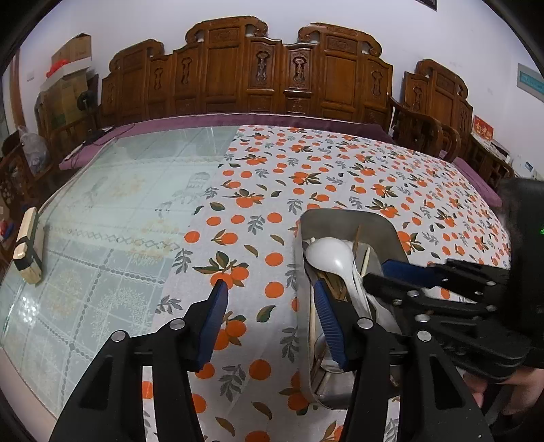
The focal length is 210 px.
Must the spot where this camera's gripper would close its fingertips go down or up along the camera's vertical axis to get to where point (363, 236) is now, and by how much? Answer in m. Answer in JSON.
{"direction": "up", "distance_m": 0.027}

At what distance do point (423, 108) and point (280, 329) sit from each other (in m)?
1.578

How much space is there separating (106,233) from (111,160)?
13.39 inches

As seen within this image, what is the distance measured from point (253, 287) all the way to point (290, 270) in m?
0.049

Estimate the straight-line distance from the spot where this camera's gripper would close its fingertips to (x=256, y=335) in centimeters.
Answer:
9.3

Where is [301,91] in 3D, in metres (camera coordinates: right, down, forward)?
(0.172, -0.818, 1.022)

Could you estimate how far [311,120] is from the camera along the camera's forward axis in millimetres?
1009

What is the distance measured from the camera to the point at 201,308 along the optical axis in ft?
0.289

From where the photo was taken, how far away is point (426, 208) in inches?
13.84

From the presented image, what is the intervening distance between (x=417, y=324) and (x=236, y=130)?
24.40 inches

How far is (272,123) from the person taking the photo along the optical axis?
0.949 metres

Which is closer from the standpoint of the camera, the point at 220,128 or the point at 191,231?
the point at 191,231

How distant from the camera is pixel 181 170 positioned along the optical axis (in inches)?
16.06

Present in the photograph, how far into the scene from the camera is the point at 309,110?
1.076 metres

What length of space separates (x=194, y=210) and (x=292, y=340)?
0.239 m

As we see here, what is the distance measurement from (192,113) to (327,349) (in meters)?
1.395

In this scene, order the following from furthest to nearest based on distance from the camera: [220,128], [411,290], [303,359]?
[220,128], [303,359], [411,290]

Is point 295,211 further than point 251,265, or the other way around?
point 295,211

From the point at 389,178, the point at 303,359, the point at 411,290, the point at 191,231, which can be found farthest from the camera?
the point at 389,178

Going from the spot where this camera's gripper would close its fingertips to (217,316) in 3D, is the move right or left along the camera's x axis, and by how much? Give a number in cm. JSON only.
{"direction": "left", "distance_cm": 2.7}

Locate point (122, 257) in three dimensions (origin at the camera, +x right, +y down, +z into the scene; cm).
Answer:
(-21.9, 3.8, 24.9)

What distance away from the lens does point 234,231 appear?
28.6 cm

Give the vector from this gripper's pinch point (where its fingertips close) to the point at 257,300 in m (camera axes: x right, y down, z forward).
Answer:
(-0.015, 0.040, 0.088)

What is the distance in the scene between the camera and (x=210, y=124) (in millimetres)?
926

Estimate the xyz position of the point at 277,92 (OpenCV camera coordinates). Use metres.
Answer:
(0.037, -0.814, 1.033)

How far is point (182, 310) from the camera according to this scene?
202 mm

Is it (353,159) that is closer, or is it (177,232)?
(177,232)
